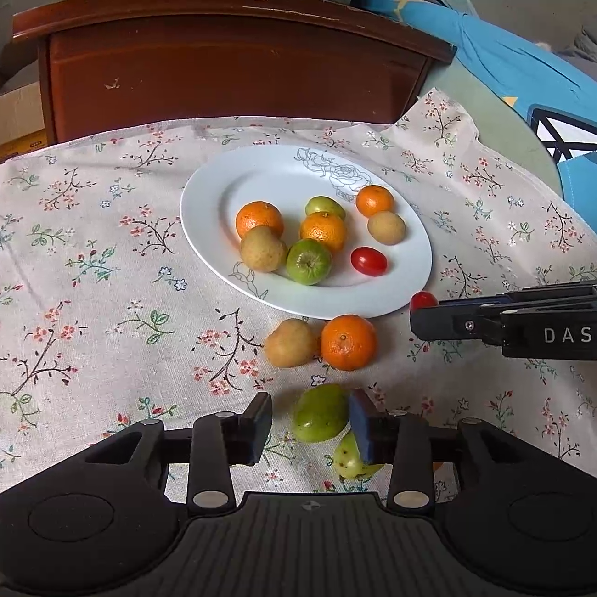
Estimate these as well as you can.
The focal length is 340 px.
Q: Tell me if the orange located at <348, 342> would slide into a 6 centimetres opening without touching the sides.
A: yes
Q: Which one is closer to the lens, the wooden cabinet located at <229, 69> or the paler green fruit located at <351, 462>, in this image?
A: It's the paler green fruit.
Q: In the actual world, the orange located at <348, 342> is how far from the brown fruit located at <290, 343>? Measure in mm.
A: I'd say 32 millimetres.
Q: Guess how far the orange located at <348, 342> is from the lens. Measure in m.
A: About 0.184 metres.
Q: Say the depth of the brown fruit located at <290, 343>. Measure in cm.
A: Its depth is about 18.1 centimetres.
